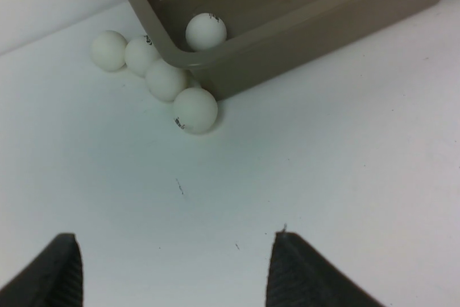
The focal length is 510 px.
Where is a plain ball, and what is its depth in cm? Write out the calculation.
Pixel: (108, 44)
Edge pixels: (106, 70), (110, 31)
Size in the image = √((110 − 106)² + (70 − 31)²) = 39 px
True size ≈ 3.9 cm
Distance = focal length × true size ÷ size in the image = 510 × 3.9 ÷ 39 = 51.0 cm
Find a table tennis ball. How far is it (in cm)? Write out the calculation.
Pixel: (204, 29)
Edge pixels: (186, 37), (224, 24)
Size in the image = √((224 − 186)² + (37 − 24)²) = 40 px
True size ≈ 3.7 cm
Distance = focal length × true size ÷ size in the image = 510 × 3.7 ÷ 40 = 47.2 cm
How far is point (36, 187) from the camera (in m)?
0.453
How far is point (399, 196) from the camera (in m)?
0.383
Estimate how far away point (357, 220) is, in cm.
37.7
